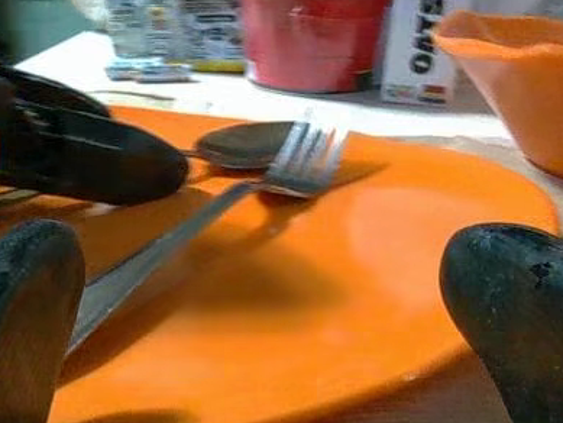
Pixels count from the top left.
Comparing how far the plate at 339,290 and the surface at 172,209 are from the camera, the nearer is the plate at 339,290.
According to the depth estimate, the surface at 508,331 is 8.7 centimetres from the camera.
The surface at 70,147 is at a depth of 18.6 centimetres.
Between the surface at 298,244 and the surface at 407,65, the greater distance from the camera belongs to the surface at 407,65.
